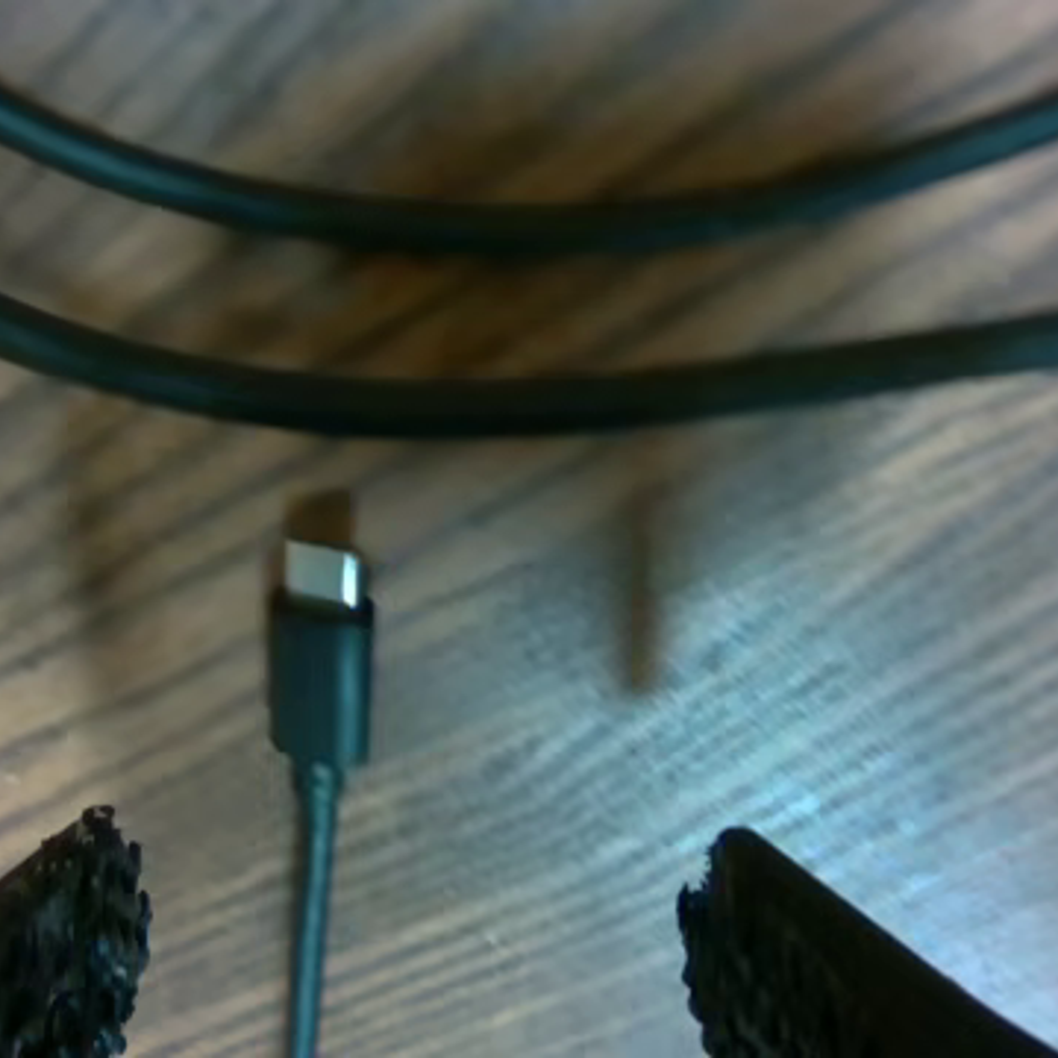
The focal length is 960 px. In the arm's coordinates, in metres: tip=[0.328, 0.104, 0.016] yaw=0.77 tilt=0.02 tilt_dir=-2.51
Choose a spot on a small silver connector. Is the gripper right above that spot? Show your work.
Small silver connector: at (321, 571)
Spot straight below the gripper: (438, 731)
Error right in the picture ≈ -0.012 m
Error up in the picture ≈ 0.023 m
Picture right, in the arm's axes = (cos(yaw), sin(yaw)) = (cos(0.77), sin(0.77)) = (0.718, 0.696)
Picture up, in the arm's axes = (-sin(yaw), cos(yaw)) = (-0.696, 0.718)
Move = error right × picture right + error up × picture up = -0.012 × (0.718, 0.696) + 0.023 × (-0.696, 0.718) = (-0.025, 0.008) m
New position = tip + move = (0.328, 0.104) + (-0.025, 0.008) = (0.303, 0.112) m
Length of the move = √((-0.025)² + 0.008²) = 0.026 m
Lined up (within 0.02 m)? 0.026 ≥ 0.02, so no
